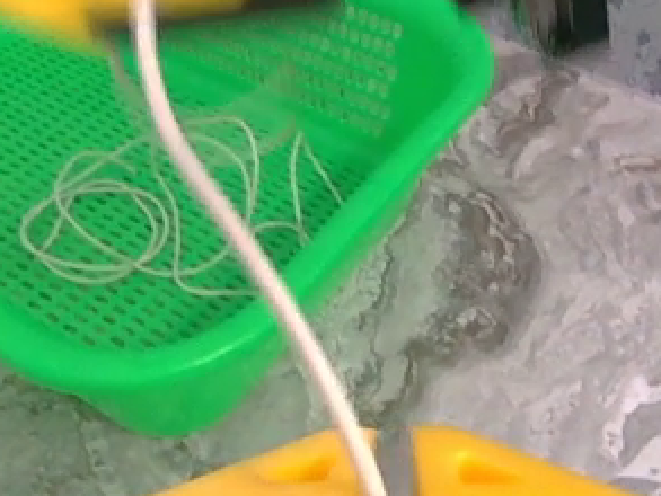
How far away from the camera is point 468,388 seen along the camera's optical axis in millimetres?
395

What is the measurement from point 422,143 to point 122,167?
0.196 meters

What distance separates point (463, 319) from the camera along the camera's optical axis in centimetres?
42.0

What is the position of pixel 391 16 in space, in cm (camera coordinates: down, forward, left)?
(-11.8, 44.1, -3.1)

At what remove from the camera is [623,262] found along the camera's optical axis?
1.445 feet

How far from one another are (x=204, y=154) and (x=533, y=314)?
198mm

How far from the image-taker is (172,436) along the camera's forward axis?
38.2 cm

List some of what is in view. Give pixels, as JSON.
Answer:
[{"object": "whitish cable", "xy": [238, 233]}]

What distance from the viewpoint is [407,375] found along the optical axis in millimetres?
400

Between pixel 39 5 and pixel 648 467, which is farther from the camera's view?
pixel 648 467

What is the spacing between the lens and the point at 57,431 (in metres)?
0.386

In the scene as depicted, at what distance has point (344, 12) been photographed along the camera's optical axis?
1.499ft

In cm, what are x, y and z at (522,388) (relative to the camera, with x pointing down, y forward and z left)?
(6.1, 39.4, -8.5)

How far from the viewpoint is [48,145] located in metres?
0.500

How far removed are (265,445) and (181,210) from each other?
13.9cm

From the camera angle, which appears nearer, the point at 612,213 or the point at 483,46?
the point at 483,46

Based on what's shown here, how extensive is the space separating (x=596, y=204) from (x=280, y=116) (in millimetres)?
184

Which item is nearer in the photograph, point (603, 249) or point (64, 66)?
point (603, 249)
